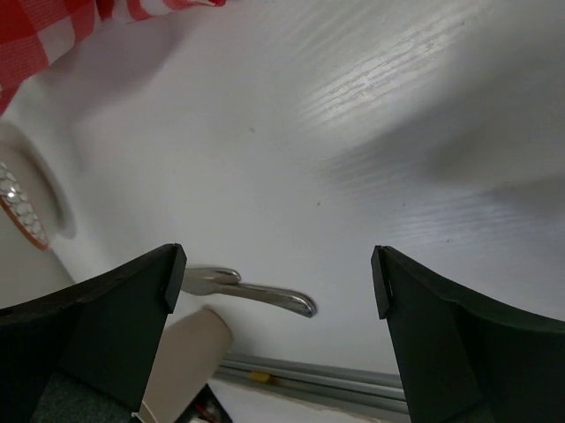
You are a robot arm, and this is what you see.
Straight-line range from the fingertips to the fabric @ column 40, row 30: 7 in.
